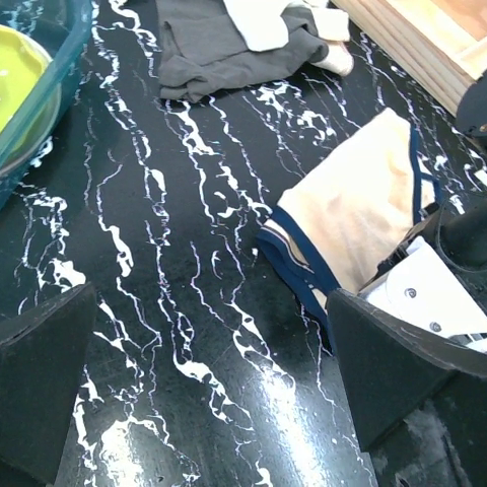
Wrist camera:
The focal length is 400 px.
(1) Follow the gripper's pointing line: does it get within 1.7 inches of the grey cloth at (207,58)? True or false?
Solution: false
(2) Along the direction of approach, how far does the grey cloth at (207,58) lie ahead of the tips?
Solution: 14.7 inches
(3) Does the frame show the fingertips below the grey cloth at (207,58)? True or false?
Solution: true
